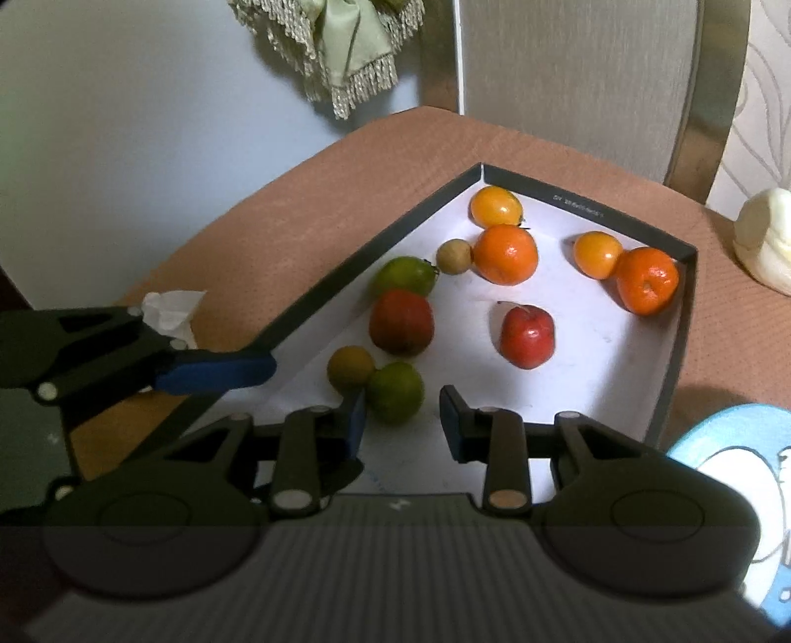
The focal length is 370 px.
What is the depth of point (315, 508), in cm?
5.4
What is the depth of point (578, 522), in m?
0.05
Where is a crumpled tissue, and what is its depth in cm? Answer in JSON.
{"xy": [170, 308], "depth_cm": 22.0}
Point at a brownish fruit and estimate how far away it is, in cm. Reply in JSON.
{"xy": [349, 366], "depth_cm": 17.0}
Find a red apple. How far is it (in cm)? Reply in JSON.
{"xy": [526, 337], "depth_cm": 16.9}
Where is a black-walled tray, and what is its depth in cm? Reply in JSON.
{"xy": [345, 276], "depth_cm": 19.9}
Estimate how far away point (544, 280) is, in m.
0.22
